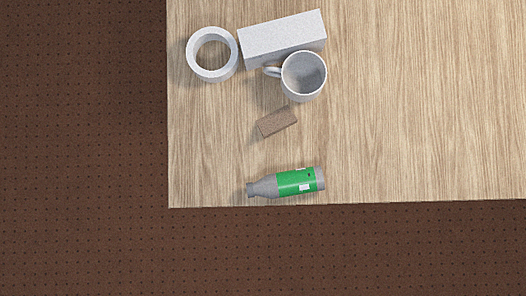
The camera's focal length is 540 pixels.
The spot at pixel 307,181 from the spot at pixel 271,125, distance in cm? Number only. 13
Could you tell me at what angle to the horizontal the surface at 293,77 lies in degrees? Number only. 0
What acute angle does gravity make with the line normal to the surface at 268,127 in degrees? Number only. 45
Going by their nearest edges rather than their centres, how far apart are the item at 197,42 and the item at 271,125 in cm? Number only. 10
